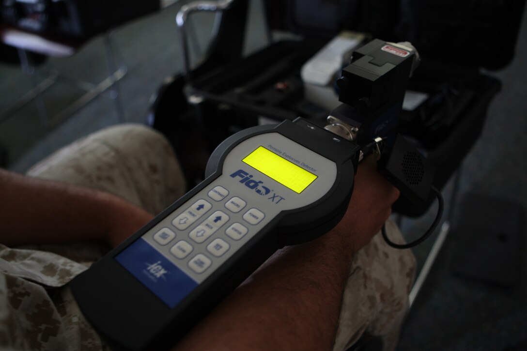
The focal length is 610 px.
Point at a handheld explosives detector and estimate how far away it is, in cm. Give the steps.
Pixel: (247, 208)
Endpoints: (97, 330), (415, 61)
Apparent span = sqrt((415 - 97)^2 + (330 - 61)^2) = 417 px
Actual span ≈ 35.0 cm
Depth = focal length * actual span / apparent span = 610 * 35.0 / 417 = 51.2 cm
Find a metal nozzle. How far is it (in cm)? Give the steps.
Pixel: (341, 129)
Endpoints: (327, 121), (356, 136)
Apparent span = sqrt((356 - 327)^2 + (136 - 121)^2) = 33 px
Actual span ≈ 3.2 cm
Depth = focal length * actual span / apparent span = 610 * 3.2 / 33 = 59.2 cm
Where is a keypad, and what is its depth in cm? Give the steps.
Pixel: (208, 231)
Endpoints: (168, 255), (252, 206)
Apparent span = sqrt((252 - 168)^2 + (255 - 206)^2) = 97 px
Actual span ≈ 7.9 cm
Depth = focal length * actual span / apparent span = 610 * 7.9 / 97 = 49.7 cm
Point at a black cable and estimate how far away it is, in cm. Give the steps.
Pixel: (427, 232)
Endpoints: (395, 248), (443, 204)
Apparent span = sqrt((443 - 395)^2 + (248 - 204)^2) = 65 px
Actual span ≈ 6.8 cm
Depth = focal length * actual span / apparent span = 610 * 6.8 / 65 = 63.8 cm
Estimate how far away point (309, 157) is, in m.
0.549
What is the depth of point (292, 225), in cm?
50.0
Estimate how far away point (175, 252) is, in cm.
48.8
